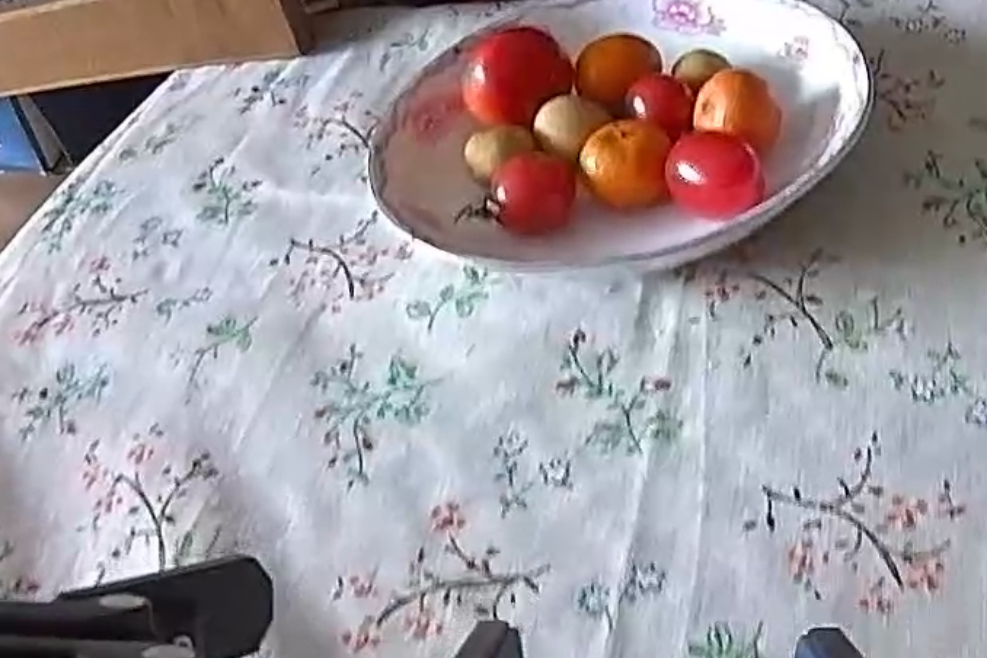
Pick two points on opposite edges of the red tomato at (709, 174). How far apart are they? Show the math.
Actual span: about 3.3 cm
Endpoints: (666, 174), (763, 174)
Apparent span = 763 - 666 = 97 px
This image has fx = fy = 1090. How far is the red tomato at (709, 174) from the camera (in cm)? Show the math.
Depth = focal length * actual span / apparent span = 1090 * 3.3 / 97 = 37.1 cm
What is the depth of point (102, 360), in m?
0.380
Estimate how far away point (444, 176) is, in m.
0.397
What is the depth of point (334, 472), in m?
0.333
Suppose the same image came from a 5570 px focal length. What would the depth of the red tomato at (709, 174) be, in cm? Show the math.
Depth = focal length * actual span / apparent span = 5570 * 3.3 / 97 = 189.5 cm
